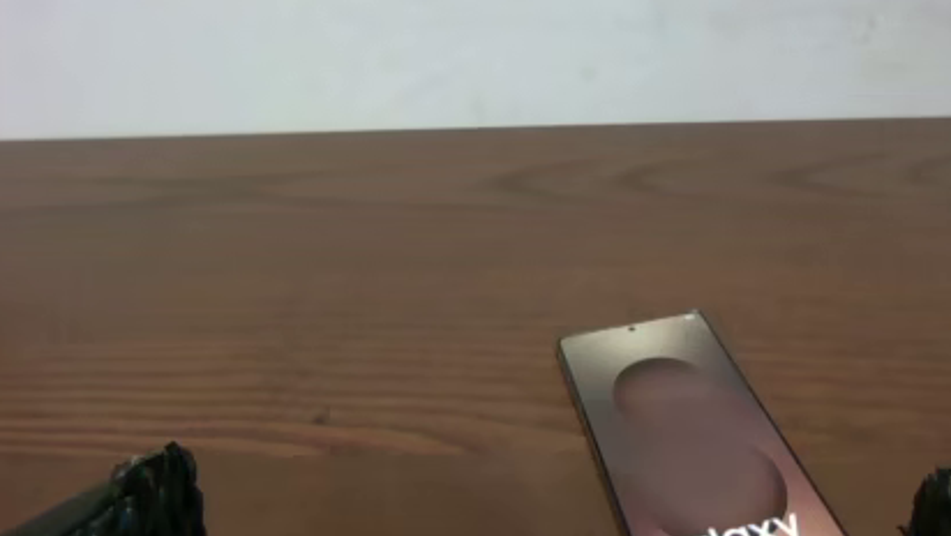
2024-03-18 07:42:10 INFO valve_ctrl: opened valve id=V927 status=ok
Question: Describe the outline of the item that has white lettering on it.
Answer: It is a flat rectangle with fairly sharp corners.

Question: Would moving the gripper 200mm in its pointing direction leave it still before the phone at pixel x=721, y=507? (yes/no)
Answer: No.

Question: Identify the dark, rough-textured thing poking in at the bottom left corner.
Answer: A gripper finger

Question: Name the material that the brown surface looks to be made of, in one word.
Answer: Wood

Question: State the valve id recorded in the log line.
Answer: V927

Question: does the gripper need to shift left to line up with the phone at pixel x=721, y=507
(yes/no)
Answer: No.

